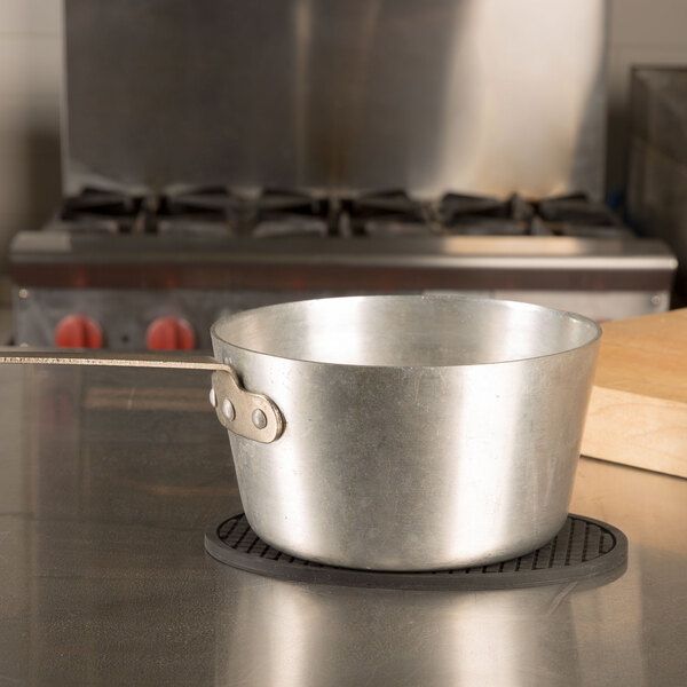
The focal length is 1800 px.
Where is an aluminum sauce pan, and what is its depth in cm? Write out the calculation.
Position in the image: (411, 426)
Edge pixels: (229, 433), (583, 423)
Size in the image = √((583 − 229)² + (433 − 423)²) = 354 px
Physical size ≈ 18.4 cm
Distance = focal length × physical size ÷ size in the image = 1800 × 18.4 ÷ 354 = 93.6 cm
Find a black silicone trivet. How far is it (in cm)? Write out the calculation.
Position in the image: (521, 571)
Edge pixels: (205, 547), (624, 561)
Size in the image = √((624 − 205)² + (561 − 547)²) = 419 px
Physical size ≈ 22.7 cm
Distance = focal length × physical size ÷ size in the image = 1800 × 22.7 ÷ 419 = 97.5 cm
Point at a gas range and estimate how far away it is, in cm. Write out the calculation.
Position in the image: (313, 255)
Edge pixels: (15, 269), (665, 246)
Size in the image = √((665 − 15)² + (269 − 246)²) = 650 px
Physical size ≈ 77.3 cm
Distance = focal length × physical size ÷ size in the image = 1800 × 77.3 ÷ 650 = 214.1 cm
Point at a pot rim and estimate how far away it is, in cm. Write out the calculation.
Position in the image: (395, 365)
Edge pixels: (213, 334), (601, 331)
Size in the image = √((601 − 213)² + (334 − 331)²) = 388 px
Physical size ≈ 21.1 cm
Distance = focal length × physical size ÷ size in the image = 1800 × 21.1 ÷ 388 = 97.9 cm
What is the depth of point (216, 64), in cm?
280.2
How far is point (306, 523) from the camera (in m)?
0.942
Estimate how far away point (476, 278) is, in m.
2.123
